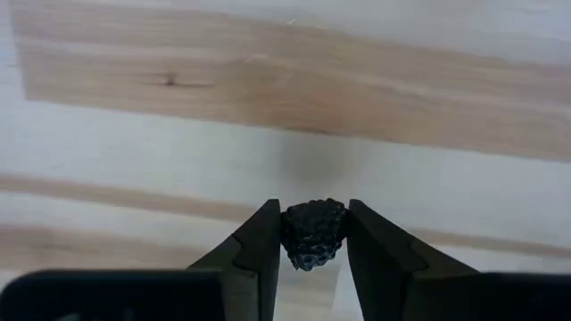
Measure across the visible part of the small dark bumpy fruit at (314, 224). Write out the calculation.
Actual size ~ 2.2 cm
Edge pixels: (314, 201), (314, 266)
Apparent size = 266 - 201 = 65 px
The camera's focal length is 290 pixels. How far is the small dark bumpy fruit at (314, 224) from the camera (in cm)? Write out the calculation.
Distance from the camera = focal length * actual size / apparent size = 290 * 2.2 / 65 = 9.8 cm
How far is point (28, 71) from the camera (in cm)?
11.2
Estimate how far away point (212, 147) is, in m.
0.12
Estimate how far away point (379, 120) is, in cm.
11.3
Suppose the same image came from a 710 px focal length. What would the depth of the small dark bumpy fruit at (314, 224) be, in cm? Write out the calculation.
Distance from the camera = focal length * actual size / apparent size = 710 * 2.2 / 65 = 24.0 cm
